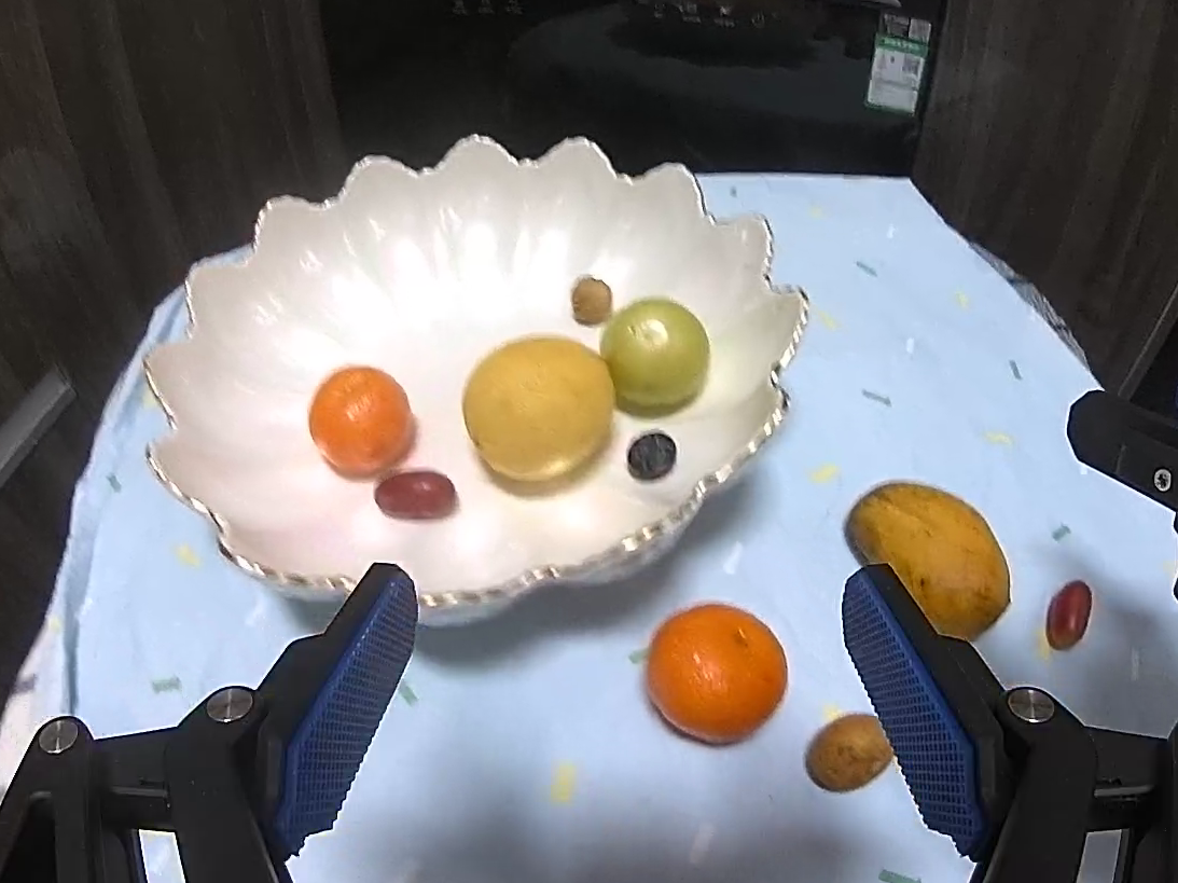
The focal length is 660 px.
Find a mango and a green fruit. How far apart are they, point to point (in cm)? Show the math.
Mango: at (931, 556), depth ≈ 21.5 cm
Green fruit: at (656, 355), depth ≈ 27.1 cm
Offset in the image plane ≈ 12.2 cm
Depth offset = 27.1 - 21.5 = 5.6 cm
Distance = √(offset in the image plane² + depth offset²) = √(12.2² + 5.6²) = 13.4 cm
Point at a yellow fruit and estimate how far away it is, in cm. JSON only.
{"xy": [538, 409], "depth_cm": 23.8}
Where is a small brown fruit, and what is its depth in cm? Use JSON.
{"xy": [848, 754], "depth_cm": 17.6}
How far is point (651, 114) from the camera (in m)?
0.557
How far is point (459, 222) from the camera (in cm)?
35.7
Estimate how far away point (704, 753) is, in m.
0.196
